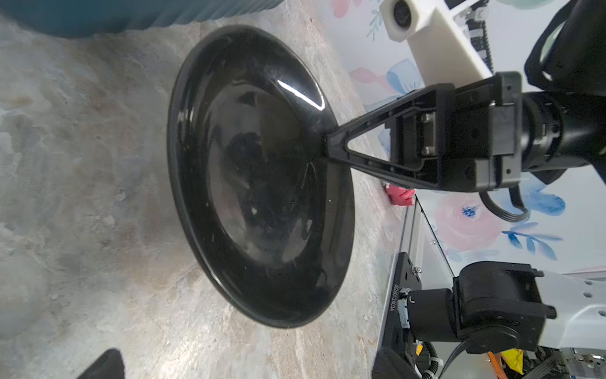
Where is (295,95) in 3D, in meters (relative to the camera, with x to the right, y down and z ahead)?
(-0.007, -0.057, 0.195)

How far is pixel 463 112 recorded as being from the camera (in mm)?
204

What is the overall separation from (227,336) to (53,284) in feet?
0.376

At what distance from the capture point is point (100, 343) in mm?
133

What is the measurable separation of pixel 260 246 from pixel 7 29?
0.174m

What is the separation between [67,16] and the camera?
0.424 feet

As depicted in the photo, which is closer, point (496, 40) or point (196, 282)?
point (196, 282)

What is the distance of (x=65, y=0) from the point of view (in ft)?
0.391

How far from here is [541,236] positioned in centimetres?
65.7

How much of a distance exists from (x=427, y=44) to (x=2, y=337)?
28.4 cm

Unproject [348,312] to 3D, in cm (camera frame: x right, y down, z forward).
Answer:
(4.7, 12.8, 33.8)

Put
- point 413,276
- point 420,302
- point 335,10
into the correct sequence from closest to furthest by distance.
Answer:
point 420,302 → point 413,276 → point 335,10

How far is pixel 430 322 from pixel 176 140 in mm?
410

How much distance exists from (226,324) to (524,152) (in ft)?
0.747

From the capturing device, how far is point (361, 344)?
13.52 inches

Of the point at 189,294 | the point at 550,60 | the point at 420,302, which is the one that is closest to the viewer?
the point at 189,294

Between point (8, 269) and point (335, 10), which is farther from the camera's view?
point (335, 10)

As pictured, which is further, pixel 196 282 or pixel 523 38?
pixel 523 38

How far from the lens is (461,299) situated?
1.287 ft

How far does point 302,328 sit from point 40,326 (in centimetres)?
20.1

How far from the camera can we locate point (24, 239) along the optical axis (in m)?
0.117

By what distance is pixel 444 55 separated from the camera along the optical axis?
0.217 m

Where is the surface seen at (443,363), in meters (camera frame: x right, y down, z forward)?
(0.209, 0.250, 0.491)
